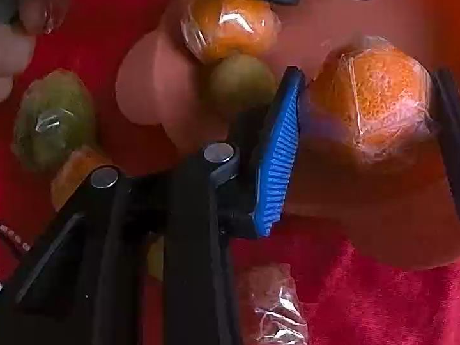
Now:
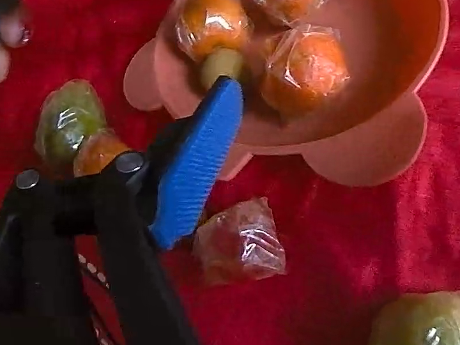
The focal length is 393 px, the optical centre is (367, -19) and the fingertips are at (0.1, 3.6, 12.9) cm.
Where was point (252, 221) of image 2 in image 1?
[270, 293]
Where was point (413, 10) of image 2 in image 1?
out of view
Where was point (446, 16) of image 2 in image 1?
out of view
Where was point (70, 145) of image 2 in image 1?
[54, 153]
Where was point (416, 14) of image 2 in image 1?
out of view
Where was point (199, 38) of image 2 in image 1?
[209, 39]
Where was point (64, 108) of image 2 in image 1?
[46, 106]
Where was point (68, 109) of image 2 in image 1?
[51, 109]
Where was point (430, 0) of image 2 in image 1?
out of view
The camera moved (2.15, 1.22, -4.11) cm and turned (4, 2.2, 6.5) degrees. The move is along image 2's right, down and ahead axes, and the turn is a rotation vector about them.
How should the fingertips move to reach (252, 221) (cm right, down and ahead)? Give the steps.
Same point in image 1: (270, 293)
Lens distortion: too large to triangulate
Depth by eye ≈ 11.9 cm
Right of the camera ≈ -4.2 cm
Down from the camera ≈ 8.7 cm
From the fingertips = (right, down, depth) - fingertips = (-4.2, 8.7, 11.9) - (0.1, 3.6, 12.9) = (-4.3, 5.1, -1.0) cm
If I closed now, would that point be between the fingertips? no
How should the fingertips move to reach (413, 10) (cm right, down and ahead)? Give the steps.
Same point in image 1: out of view, so can't triangulate
Depth by eye ≈ 18.8 cm
Right of the camera = (x - centre x) * depth / focal length = (413 - 367) * 18.8 / 393 = 2.2 cm
Down from the camera = (y - centre y) * depth / focal length = (10 - (-19)) * 18.8 / 393 = 1.4 cm
From the fingertips = (right, down, depth) - fingertips = (2.2, 1.4, 18.8) - (0.1, 3.6, 12.9) = (2.1, -2.2, 5.9) cm
If I closed now, would that point be between the fingertips? no
